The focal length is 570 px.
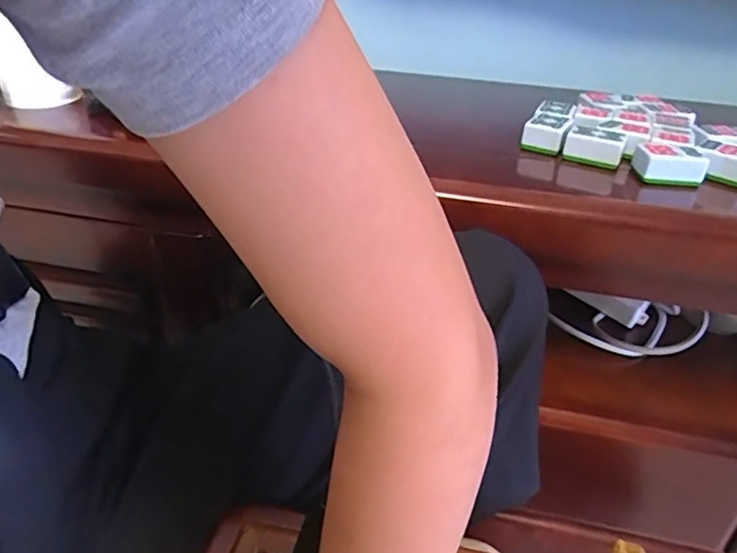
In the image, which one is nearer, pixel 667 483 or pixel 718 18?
pixel 667 483

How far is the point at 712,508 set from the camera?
0.579 meters

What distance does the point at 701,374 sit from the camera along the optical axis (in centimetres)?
62.8

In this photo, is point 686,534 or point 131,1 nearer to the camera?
point 131,1

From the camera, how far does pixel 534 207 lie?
1.453 feet

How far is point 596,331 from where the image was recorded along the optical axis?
2.130 ft

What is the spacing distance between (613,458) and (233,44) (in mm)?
558

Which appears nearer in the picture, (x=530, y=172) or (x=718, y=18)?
(x=530, y=172)

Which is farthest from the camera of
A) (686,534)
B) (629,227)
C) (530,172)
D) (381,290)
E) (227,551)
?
(686,534)

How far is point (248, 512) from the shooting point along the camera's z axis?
384 millimetres

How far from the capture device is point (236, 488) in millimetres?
406

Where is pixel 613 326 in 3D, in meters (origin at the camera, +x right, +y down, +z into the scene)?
(0.296, 0.060, 0.690)

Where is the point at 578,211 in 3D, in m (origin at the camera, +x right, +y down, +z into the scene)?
(0.163, -0.050, 0.444)

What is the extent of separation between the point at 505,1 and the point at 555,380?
1.365 feet

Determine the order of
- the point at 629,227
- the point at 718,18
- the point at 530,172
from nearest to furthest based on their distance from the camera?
the point at 629,227, the point at 530,172, the point at 718,18

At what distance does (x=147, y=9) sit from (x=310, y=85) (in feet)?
0.146

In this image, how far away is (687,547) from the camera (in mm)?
611

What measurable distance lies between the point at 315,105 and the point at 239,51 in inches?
0.99

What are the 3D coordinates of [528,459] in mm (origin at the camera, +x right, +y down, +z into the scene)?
(143, 163, 508)

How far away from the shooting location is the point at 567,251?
1.592 ft

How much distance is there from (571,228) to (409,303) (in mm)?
309

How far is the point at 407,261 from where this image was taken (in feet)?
0.630

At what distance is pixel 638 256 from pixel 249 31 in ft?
1.333
